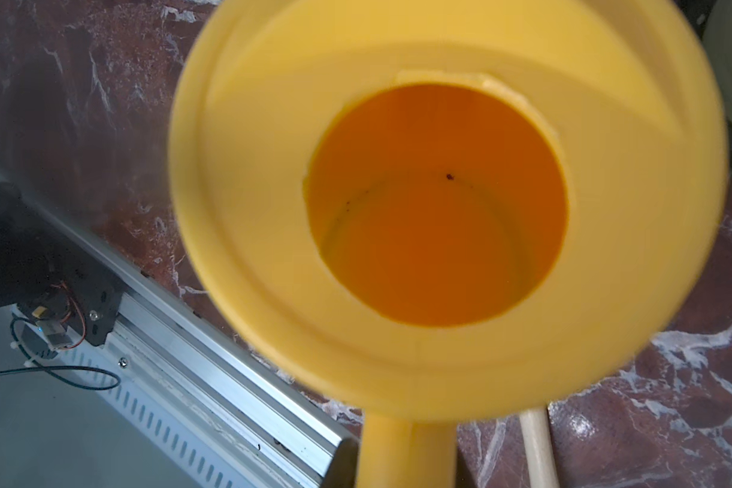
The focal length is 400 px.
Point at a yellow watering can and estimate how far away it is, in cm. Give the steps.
Location: (442, 37)
Edge pixels: (211, 17), (609, 373)
Span in pixels = √((609 − 211)² + (373 − 17)²) = 534 px
Actual span ≈ 8.6 cm
Depth = focal length × actual span / span in pixels = 400 × 8.6 / 534 = 6.4 cm
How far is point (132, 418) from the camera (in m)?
0.397
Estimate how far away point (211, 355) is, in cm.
35.7
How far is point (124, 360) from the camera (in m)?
0.387
